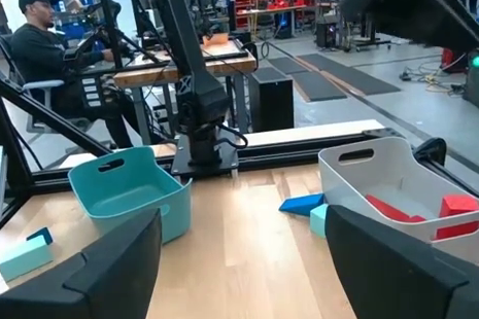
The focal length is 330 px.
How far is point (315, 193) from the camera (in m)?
0.50
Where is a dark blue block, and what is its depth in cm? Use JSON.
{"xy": [44, 232], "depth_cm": 48.5}
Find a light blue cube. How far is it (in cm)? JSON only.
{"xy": [316, 215], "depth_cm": 43.5}
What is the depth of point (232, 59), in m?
1.81
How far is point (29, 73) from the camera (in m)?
1.98
